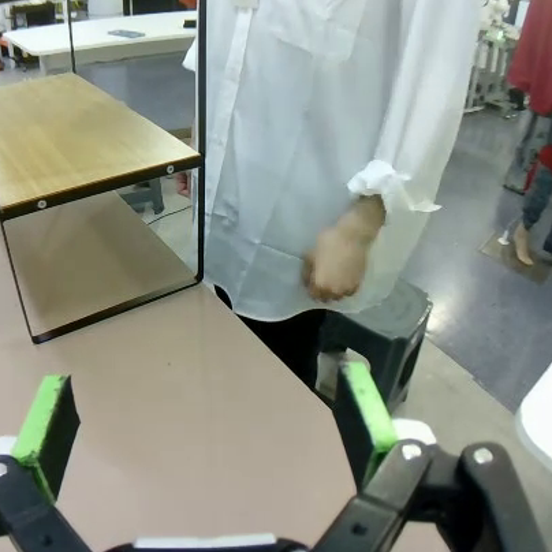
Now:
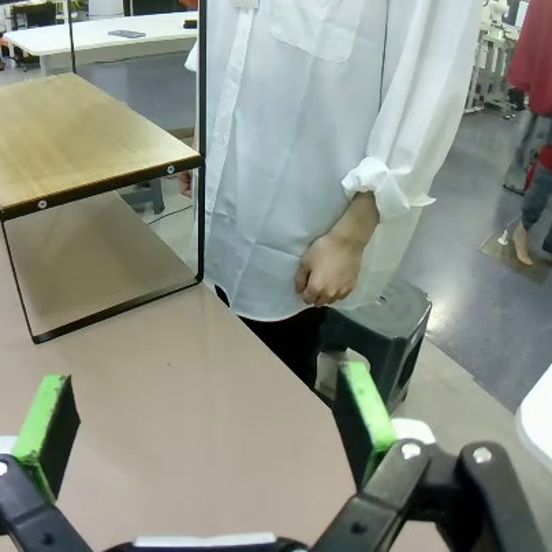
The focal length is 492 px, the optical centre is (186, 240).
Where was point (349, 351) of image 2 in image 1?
[349, 352]
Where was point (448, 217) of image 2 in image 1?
[449, 218]
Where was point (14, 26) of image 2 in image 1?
[13, 26]
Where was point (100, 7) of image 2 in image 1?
[99, 7]
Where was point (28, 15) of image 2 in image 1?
[27, 15]
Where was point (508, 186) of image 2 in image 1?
[509, 186]
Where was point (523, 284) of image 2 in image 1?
[524, 284]
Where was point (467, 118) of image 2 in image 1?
[468, 118]
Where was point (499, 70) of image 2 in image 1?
[499, 70]
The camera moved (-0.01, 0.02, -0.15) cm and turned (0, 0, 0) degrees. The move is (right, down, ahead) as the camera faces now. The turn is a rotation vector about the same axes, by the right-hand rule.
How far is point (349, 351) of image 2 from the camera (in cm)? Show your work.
Match in image 1: (349, 352)
Lens distortion: too large to triangulate
Depth by eye ≈ 122.6 cm
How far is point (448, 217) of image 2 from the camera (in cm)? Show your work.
Match in image 1: (449, 218)
Lens distortion: too large to triangulate
Depth by eye ≈ 225.8 cm
